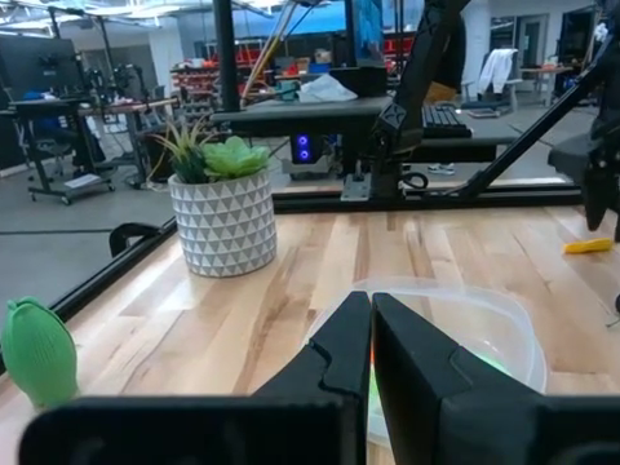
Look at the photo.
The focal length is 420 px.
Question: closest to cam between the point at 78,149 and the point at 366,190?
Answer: The point at 366,190 is in front.

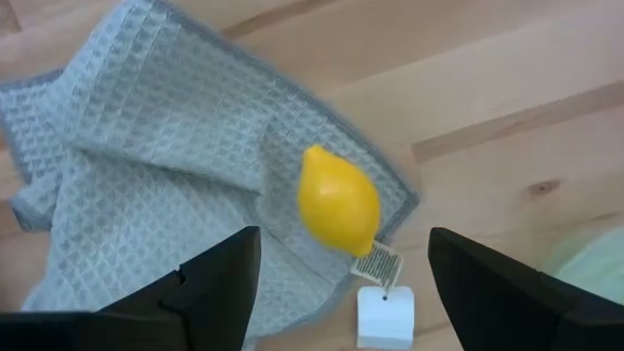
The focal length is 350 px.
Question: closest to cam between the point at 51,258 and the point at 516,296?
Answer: The point at 516,296 is in front.

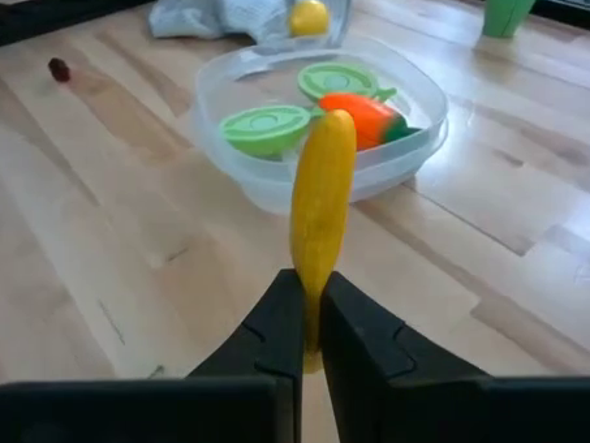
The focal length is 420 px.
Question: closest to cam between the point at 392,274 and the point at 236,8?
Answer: The point at 392,274 is in front.

